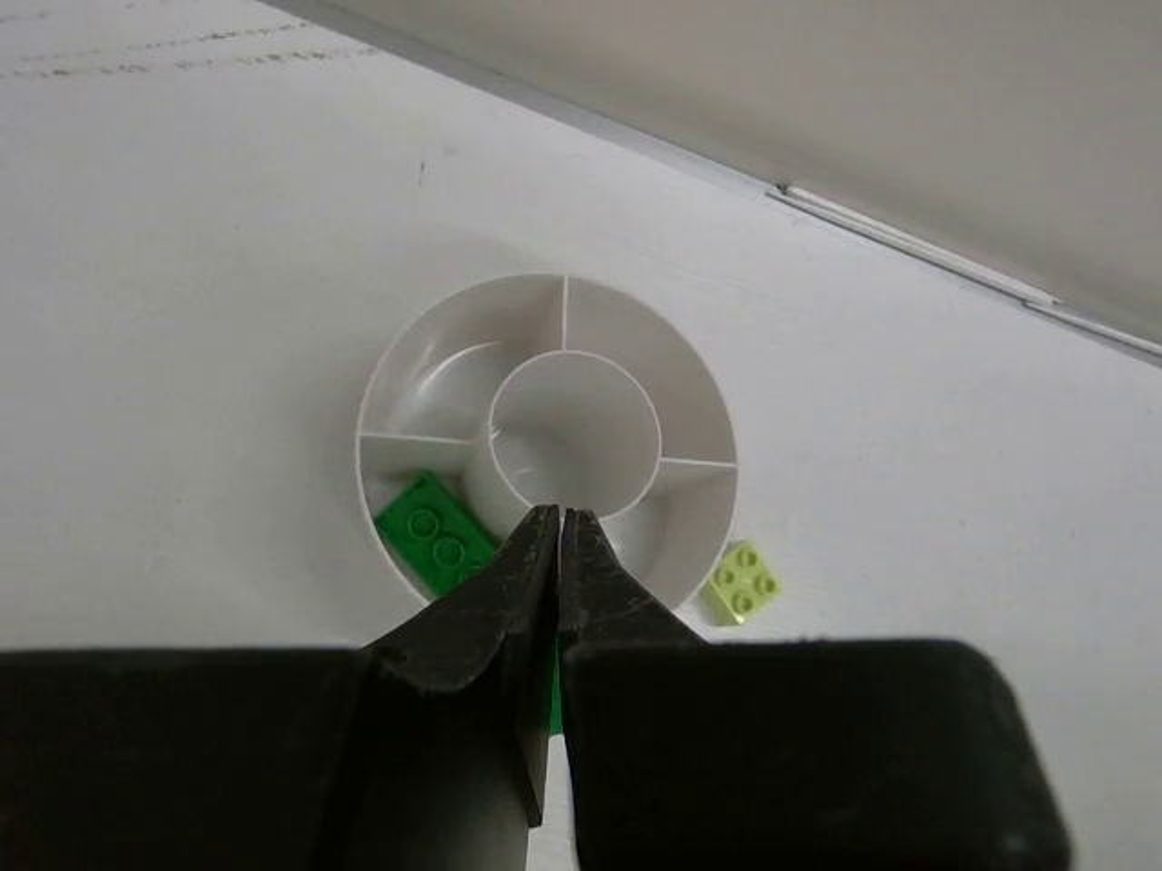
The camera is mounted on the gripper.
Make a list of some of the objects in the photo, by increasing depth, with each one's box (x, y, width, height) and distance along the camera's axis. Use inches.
white round divided tray: [356, 276, 381, 332]; 10.6 in
green toy brick: [374, 472, 122, 125]; 11.3 in
green toy brick: [704, 541, 75, 83]; 14.1 in

